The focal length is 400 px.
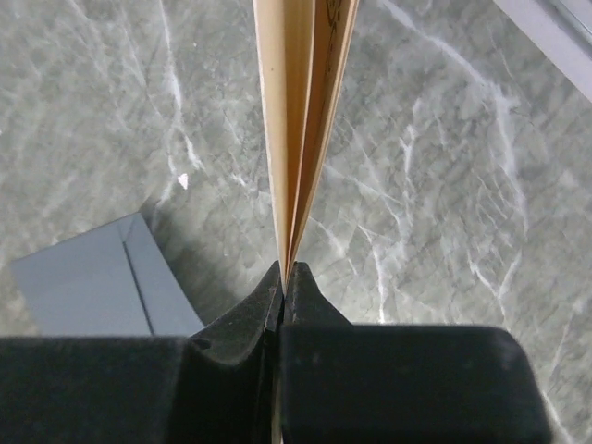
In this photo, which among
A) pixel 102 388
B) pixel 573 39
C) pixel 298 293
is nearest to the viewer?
pixel 102 388

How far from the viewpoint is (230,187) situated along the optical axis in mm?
253

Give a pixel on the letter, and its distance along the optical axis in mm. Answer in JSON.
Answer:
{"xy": [307, 111], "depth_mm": 102}

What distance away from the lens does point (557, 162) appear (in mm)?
219

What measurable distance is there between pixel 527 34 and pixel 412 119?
7.4cm

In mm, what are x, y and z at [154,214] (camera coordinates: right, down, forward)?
(-93, -5, 264)

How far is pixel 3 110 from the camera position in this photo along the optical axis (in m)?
0.269

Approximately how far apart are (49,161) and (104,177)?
0.040 metres

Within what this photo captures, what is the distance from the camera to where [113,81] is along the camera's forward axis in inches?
9.95

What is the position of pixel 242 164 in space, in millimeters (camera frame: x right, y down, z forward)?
(-33, -36, 249)

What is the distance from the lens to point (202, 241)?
0.262 m

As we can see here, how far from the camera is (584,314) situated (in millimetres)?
232

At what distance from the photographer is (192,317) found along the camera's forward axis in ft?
0.898

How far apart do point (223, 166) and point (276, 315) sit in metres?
0.172

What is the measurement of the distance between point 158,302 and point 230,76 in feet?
0.513

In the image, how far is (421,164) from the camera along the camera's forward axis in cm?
23.1

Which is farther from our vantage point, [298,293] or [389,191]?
[389,191]

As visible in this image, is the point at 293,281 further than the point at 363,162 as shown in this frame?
No
